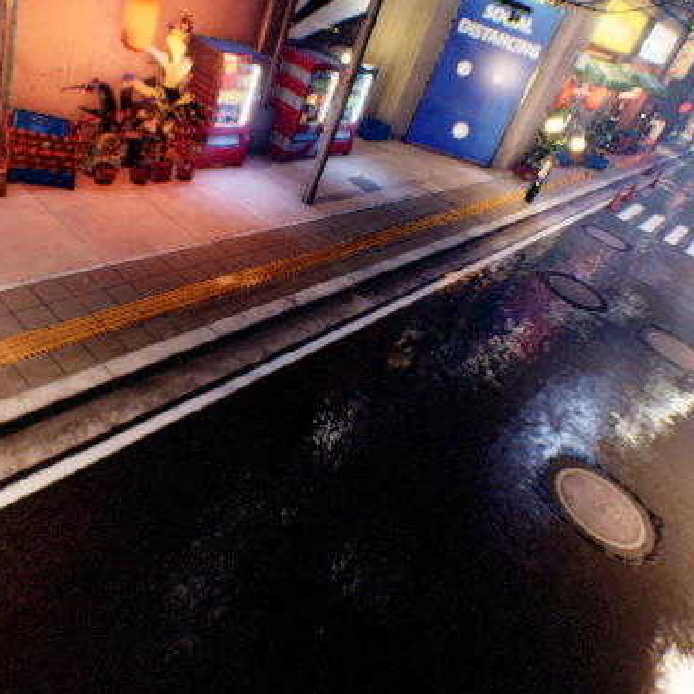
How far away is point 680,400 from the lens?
393 inches

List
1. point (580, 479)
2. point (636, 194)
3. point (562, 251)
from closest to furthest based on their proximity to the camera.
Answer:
point (580, 479)
point (562, 251)
point (636, 194)

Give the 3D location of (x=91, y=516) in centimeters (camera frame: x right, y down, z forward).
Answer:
(-204, 131, 476)

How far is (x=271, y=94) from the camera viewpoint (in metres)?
11.0

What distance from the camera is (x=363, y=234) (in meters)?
10.3

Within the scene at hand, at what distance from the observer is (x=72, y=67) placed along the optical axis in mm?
7911

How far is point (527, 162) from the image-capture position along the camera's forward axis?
18581mm

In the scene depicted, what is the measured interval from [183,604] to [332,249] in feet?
19.8

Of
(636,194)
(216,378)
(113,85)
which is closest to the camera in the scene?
(216,378)

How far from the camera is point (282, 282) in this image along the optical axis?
8.09m

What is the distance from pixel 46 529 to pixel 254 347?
3.13 m

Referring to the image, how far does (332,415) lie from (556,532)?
103 inches

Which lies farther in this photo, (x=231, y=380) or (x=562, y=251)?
(x=562, y=251)

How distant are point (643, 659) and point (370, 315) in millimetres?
4869

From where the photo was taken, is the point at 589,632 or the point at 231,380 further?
the point at 231,380

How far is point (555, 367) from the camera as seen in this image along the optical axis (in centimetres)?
939

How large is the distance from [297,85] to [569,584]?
9345 mm

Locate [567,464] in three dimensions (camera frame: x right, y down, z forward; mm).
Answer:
(2646, 1358, 7563)

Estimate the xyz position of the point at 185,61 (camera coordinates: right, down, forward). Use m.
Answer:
(-2.49, -4.39, 8.40)

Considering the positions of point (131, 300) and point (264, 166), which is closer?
point (131, 300)

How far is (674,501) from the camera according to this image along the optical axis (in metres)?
7.76

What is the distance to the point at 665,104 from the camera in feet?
122

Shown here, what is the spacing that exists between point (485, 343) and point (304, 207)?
13.0 ft
